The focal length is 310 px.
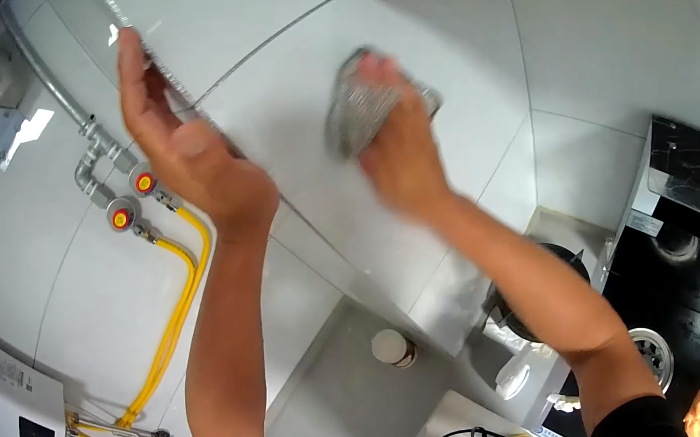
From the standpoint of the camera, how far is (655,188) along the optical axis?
0.28 metres

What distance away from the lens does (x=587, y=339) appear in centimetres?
23.7

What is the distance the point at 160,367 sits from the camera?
0.60 m

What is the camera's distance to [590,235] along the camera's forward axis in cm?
70.5

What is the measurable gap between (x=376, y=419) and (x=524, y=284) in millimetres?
685

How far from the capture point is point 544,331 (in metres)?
0.28

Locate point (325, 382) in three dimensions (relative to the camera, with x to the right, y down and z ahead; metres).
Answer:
(-0.091, 0.503, 0.864)

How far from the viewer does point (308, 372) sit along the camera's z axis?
90.9 cm

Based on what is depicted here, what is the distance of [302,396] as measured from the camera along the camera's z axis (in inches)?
34.31

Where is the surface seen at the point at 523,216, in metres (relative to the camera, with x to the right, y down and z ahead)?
(0.496, -0.015, 0.795)

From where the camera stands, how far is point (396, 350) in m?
0.72

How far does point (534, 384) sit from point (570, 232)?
456 mm

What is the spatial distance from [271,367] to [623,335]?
3.090 feet

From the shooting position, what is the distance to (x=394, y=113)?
0.29m

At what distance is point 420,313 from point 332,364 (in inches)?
20.75

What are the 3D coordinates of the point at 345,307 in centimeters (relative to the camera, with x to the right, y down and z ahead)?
(-1.8, 28.6, 97.7)
